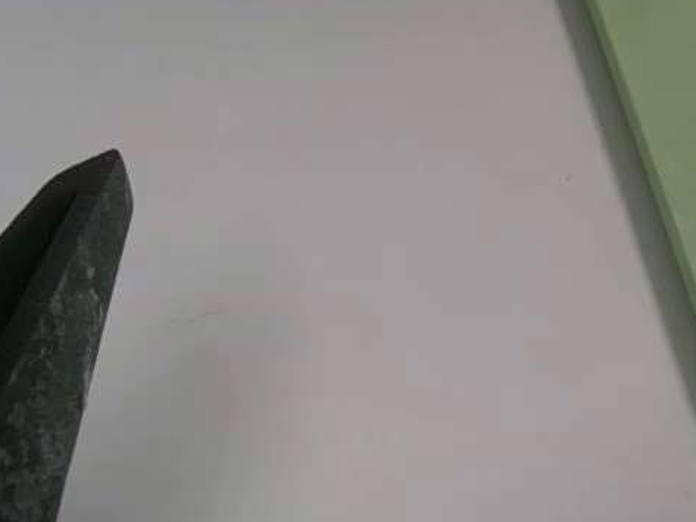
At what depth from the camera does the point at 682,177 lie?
306mm

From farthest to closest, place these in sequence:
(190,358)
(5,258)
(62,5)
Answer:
(62,5)
(190,358)
(5,258)

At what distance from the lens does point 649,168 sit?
11.81 inches

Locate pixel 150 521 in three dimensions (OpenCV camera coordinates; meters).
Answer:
(-0.054, 0.071, 0.268)

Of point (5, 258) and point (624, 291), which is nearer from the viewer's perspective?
point (5, 258)

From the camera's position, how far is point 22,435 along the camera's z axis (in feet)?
0.300

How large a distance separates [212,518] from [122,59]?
6.03 inches

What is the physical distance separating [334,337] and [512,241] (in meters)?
0.064

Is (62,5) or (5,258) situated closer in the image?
(5,258)

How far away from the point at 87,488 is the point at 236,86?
0.135m

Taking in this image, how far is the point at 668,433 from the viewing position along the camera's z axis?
0.913ft

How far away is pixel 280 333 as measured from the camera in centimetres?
28.8

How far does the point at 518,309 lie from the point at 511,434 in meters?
0.039

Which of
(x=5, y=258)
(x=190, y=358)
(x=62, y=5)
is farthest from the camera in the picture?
(x=62, y=5)

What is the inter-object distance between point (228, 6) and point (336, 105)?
5.4 centimetres

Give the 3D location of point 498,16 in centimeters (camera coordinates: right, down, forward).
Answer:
(5.3, -8.7, 33.0)

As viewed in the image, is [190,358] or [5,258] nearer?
[5,258]

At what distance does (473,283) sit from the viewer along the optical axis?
0.966ft

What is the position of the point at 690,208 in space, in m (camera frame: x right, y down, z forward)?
(0.112, -0.017, 0.302)

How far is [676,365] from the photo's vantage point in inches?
11.25

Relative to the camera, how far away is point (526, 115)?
12.44 inches

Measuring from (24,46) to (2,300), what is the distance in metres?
0.248

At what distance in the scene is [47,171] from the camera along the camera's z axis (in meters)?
0.306
